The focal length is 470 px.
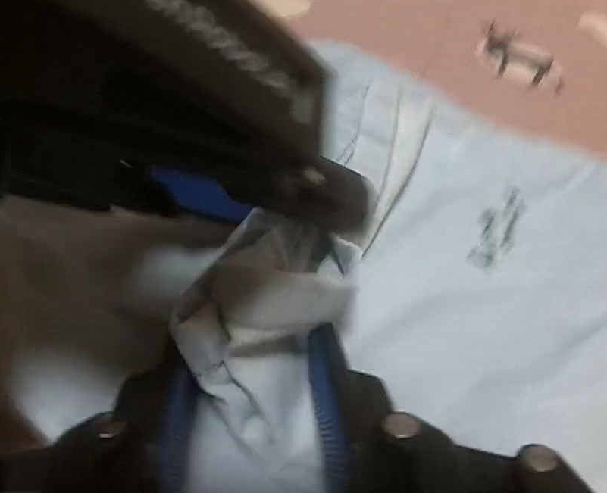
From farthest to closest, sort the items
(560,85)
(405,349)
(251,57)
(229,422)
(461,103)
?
(560,85)
(461,103)
(405,349)
(229,422)
(251,57)

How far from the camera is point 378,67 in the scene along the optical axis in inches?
8.06

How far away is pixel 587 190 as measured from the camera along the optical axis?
161mm

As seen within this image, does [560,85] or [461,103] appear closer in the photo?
[461,103]

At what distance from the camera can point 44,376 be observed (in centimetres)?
11.9

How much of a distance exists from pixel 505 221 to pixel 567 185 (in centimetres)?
3.6

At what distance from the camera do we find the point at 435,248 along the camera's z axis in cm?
15.2

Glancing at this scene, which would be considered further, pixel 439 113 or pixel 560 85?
pixel 560 85

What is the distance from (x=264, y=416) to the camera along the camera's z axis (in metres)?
0.111

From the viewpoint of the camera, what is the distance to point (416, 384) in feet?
0.413

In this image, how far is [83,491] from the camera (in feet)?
0.204

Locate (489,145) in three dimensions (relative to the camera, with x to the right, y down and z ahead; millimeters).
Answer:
(76, -40, 175)

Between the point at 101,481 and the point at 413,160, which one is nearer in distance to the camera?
the point at 101,481

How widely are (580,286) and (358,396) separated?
0.319ft

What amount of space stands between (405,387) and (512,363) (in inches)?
1.37

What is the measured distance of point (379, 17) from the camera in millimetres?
333

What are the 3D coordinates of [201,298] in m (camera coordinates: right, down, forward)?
(-0.026, 0.013, 0.117)

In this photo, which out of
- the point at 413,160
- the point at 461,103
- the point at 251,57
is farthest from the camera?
the point at 461,103

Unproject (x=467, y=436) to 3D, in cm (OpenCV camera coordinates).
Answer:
(4.6, 5.2, 11.6)

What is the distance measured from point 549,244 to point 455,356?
2.28 inches

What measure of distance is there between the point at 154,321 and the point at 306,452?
59 millimetres

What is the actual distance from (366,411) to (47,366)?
0.094m

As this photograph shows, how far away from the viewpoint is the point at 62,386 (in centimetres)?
11.8
